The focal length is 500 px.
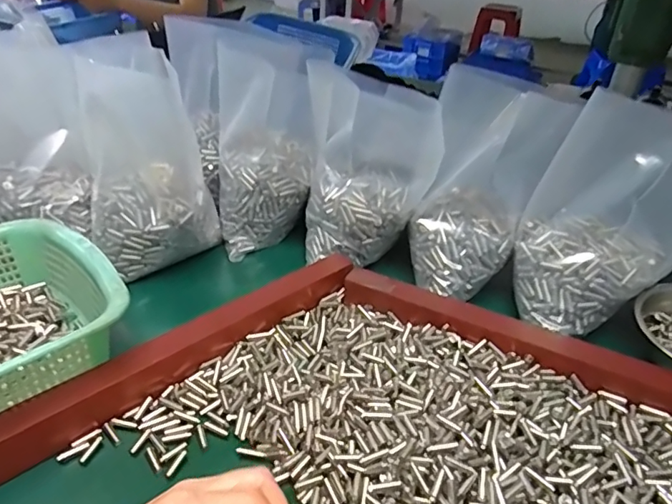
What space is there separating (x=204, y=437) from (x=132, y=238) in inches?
9.07

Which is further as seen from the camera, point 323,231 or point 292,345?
point 323,231

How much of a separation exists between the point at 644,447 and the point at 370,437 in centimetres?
20.7

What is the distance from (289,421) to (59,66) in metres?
0.452

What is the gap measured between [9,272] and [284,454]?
0.342 m

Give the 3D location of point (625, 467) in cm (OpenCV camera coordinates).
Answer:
(20.3, 15.1, 35.2)

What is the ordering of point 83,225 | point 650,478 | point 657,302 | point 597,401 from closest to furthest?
point 650,478, point 597,401, point 657,302, point 83,225

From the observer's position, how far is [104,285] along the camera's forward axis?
40.0 cm

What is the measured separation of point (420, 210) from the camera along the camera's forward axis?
524 millimetres

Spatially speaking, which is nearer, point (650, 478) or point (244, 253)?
point (650, 478)

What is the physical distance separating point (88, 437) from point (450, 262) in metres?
0.346

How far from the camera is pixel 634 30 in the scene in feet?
1.619

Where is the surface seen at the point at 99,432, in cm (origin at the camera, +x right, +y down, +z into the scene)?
(-17.8, 13.5, 37.6)

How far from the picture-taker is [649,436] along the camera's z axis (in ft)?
1.240

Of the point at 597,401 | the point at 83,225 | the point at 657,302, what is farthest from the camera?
the point at 83,225

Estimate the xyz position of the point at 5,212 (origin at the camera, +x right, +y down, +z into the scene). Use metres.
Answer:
(-0.331, -0.040, 0.502)

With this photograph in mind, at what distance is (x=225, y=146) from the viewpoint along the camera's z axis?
58.4 centimetres

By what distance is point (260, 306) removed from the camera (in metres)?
0.455

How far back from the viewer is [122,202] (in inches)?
20.04

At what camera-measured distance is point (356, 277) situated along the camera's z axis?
501 mm

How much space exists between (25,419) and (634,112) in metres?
0.510

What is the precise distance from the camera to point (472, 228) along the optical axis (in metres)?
0.496
